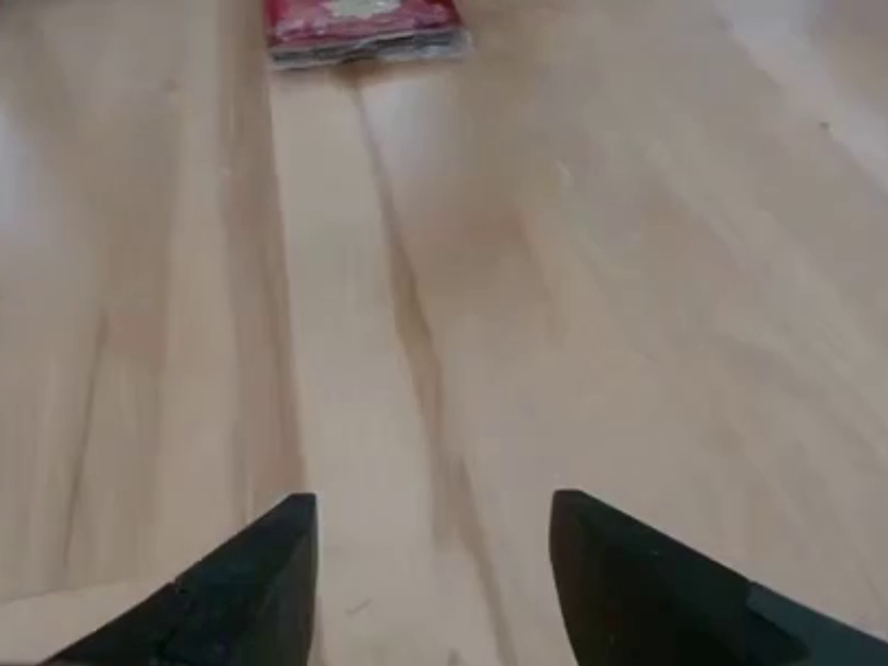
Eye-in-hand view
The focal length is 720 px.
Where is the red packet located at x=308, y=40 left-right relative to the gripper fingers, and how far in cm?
4.1 centimetres to the left

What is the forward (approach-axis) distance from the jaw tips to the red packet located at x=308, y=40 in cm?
31.1 centimetres

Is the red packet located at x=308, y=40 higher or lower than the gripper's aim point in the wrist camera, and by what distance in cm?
10.0 centimetres up

